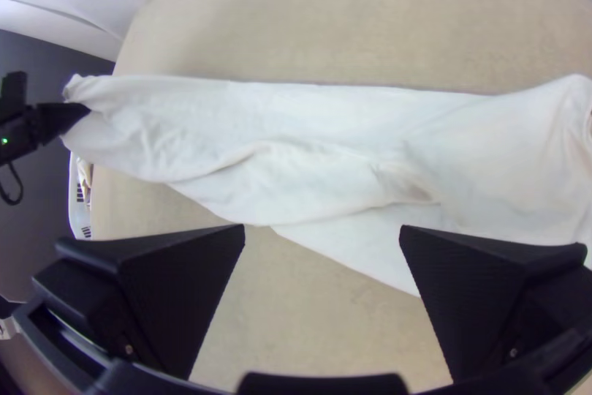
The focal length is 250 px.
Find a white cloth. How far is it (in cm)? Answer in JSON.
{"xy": [332, 164], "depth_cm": 20.1}
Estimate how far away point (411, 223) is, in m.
0.176
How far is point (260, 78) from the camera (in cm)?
23.3
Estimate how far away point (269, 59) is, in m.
0.231
